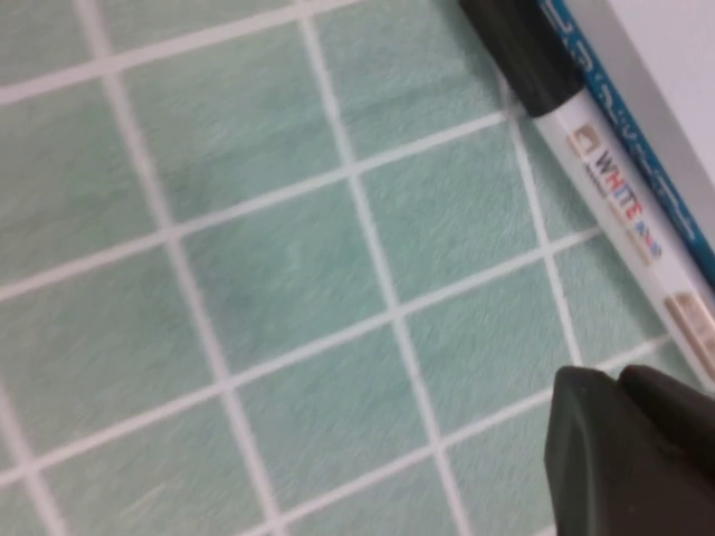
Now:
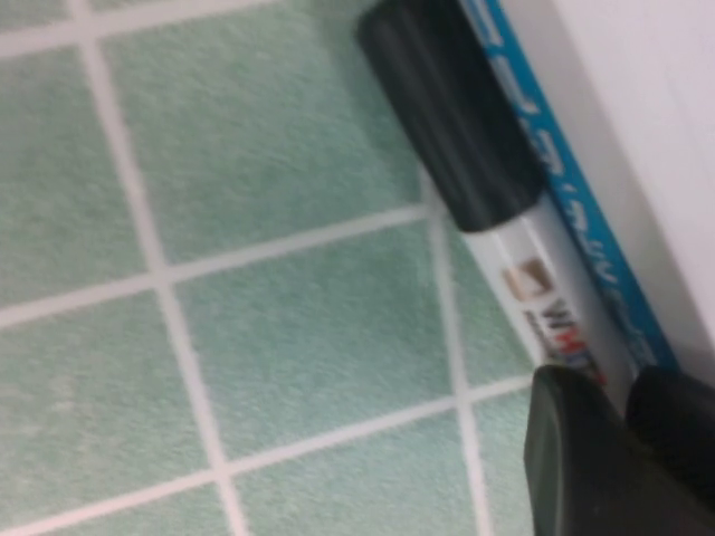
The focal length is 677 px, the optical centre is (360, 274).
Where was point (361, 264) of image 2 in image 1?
[471, 155]
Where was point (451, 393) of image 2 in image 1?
[538, 246]
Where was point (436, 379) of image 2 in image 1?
[527, 235]
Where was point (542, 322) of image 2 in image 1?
[596, 170]
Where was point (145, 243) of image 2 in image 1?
[339, 148]
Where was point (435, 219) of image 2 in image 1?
[513, 120]
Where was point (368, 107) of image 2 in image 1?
[465, 49]
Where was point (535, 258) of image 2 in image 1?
[586, 123]
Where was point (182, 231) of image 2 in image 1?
[361, 138]
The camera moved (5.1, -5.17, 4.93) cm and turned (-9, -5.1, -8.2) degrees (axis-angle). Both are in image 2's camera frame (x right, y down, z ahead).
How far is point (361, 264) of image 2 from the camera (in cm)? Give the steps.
Match in image 1: (471, 155)
Lens distortion: small
With the camera's turn undone = (471, 155) rotated by (9, 5.1, 8.2) degrees = (565, 61)
Parallax in x = 565 - 361 = 204 px
Pixels from centre = 565 - 360 = 205 px
Depth = (focal length * move right - pixels from centre * move ahead) / parallax = (677 * 5.1 - 205 * 4.93) / 204 = (3452.7 - 1010.65) / 204 = 2442.05 / 204 = 12.0 cm
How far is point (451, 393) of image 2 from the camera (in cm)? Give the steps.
Match in image 1: (538, 246)
Lens distortion: small
With the camera's turn undone = (538, 246) rotated by (9, 5.1, 8.2) degrees = (618, 167)
Parallax in y = 167 - 393 = -226 px
Pixels from centre = 167 - 274 = -107 px
Depth = (focal length * move down - pixels from centre * move ahead) / parallax = (677 * (-5.17) - (-107) * 4.93) / (-226) = (-3500.09 - (-527.51)) / (-226) = -2972.58 / (-226) = 13.2 cm
